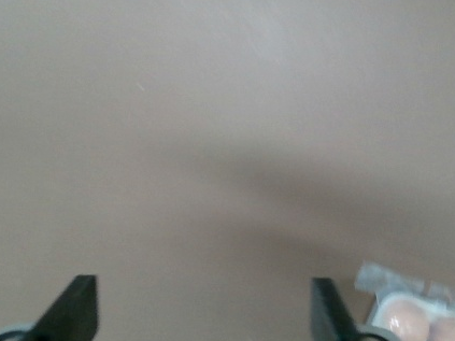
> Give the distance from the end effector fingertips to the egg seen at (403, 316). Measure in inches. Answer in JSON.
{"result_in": 13.0}
